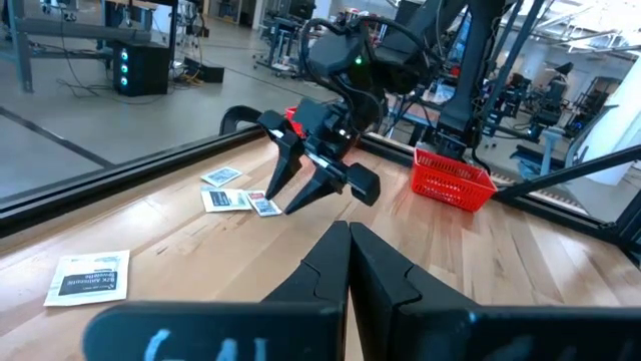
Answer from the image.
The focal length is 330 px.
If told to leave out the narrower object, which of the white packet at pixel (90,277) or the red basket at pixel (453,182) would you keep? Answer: the red basket
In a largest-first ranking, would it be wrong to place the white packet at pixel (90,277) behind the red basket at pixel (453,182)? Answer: no
